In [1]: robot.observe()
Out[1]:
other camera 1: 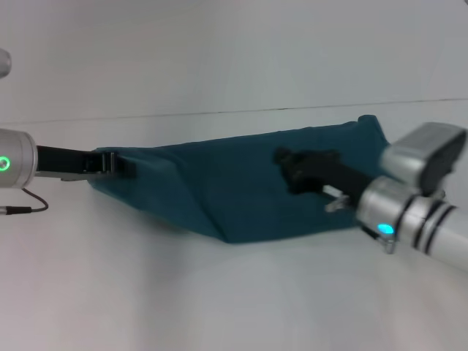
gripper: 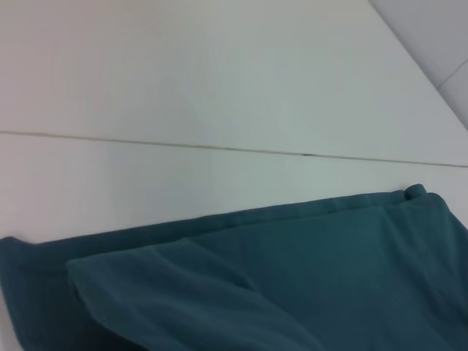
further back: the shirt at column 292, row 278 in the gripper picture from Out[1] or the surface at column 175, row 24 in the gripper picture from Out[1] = the surface at column 175, row 24 in the gripper picture from Out[1]
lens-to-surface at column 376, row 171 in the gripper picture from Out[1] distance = 556 millimeters
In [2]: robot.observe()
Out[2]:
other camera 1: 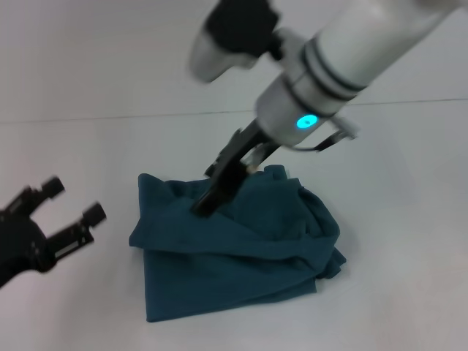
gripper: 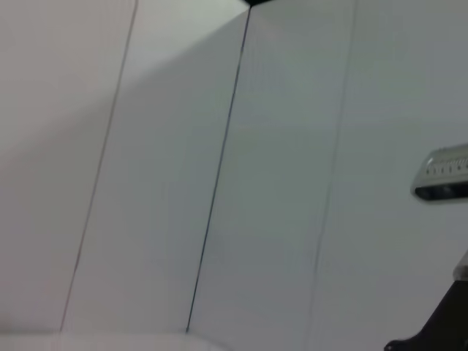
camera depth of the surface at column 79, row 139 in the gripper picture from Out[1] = 349 millimeters
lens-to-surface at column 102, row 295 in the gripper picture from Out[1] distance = 278 millimeters
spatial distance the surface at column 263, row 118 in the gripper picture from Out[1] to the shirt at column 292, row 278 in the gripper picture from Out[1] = 198 millimeters
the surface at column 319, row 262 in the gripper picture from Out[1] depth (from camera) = 398 millimeters
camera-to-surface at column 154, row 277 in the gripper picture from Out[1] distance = 306 millimeters
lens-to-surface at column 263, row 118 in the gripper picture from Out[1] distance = 499 millimeters
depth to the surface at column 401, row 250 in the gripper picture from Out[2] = 927 millimeters
